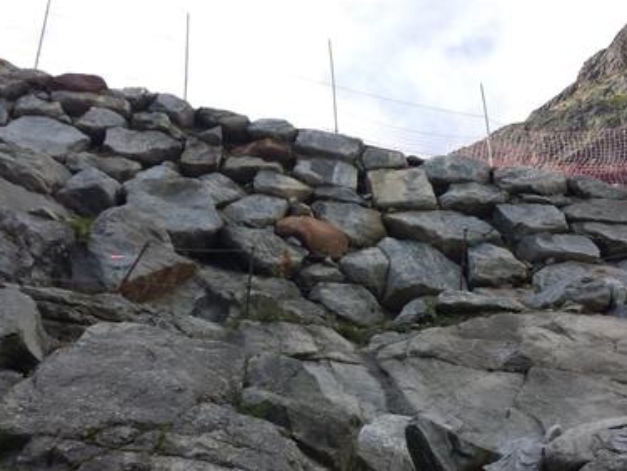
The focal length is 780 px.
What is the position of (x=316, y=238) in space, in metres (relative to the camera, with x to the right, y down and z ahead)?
(0.04, 0.04, 12.01)

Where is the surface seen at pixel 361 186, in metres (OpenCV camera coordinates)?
(0.87, -0.90, 14.35)

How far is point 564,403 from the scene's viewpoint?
7.87 m

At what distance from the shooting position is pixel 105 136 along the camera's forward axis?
1351 centimetres

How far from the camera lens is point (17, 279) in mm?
8766

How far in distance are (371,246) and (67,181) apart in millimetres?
4720

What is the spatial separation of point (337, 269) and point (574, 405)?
4520 mm

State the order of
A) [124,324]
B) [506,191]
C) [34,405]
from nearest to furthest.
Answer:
[34,405] → [124,324] → [506,191]

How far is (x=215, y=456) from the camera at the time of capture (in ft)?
15.9

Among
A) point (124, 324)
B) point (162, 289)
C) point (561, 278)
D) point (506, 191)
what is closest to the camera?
point (124, 324)

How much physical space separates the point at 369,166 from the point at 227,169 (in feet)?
9.06

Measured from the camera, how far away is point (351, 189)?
1386 centimetres

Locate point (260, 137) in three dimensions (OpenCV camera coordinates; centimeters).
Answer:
(-98, -182, 1466)

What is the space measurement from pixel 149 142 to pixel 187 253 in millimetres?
3186

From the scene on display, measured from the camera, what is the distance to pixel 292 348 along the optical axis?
28.9ft

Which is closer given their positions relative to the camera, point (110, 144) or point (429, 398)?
point (429, 398)

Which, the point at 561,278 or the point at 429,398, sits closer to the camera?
the point at 429,398

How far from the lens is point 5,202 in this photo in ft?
32.2

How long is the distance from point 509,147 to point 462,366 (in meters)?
13.6

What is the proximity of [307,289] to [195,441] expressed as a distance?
6160mm

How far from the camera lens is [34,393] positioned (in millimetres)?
5343

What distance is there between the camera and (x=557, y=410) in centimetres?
779

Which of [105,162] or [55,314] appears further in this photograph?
[105,162]
